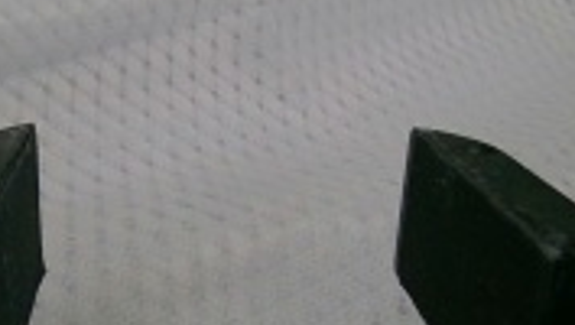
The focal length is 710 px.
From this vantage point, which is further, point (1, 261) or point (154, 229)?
point (154, 229)

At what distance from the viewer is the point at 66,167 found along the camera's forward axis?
6.42 inches

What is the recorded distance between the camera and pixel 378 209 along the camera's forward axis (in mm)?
190

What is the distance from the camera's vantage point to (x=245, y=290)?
6.39 inches

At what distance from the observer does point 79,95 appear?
0.176 metres

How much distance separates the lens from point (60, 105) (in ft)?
0.566

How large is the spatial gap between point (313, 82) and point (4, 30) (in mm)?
88

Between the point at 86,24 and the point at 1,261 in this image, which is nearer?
the point at 1,261

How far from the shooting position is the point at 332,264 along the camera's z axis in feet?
0.573

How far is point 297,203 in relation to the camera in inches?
7.16

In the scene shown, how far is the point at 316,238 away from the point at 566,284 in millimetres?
102

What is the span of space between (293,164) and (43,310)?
0.252 ft

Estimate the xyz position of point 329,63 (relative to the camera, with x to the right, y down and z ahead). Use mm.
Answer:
(11, -29, 216)

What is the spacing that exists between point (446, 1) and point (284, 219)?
0.379 feet

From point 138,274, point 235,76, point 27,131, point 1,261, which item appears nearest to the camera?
point 1,261

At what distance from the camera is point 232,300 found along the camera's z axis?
16.0 centimetres

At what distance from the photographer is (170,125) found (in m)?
0.181

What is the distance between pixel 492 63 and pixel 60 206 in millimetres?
150

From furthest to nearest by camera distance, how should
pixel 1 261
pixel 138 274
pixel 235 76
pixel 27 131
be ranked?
pixel 235 76 > pixel 138 274 > pixel 27 131 > pixel 1 261

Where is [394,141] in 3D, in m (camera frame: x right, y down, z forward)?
(0.029, -0.006, 0.207)

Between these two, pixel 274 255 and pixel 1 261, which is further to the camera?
pixel 274 255

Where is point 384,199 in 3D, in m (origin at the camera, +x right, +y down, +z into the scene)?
(0.024, 0.010, 0.193)
